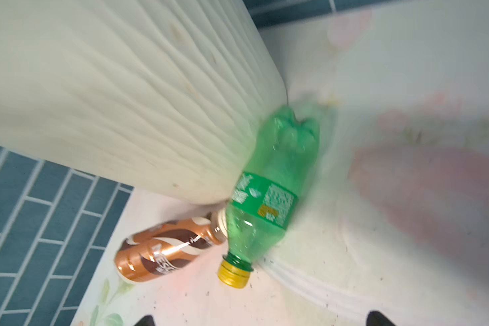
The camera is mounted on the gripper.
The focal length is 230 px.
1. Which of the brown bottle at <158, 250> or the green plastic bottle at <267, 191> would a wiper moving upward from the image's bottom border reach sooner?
the brown bottle
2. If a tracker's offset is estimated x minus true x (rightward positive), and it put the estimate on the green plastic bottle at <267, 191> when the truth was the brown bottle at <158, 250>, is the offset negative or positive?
positive
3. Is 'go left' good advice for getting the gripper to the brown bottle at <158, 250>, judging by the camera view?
yes
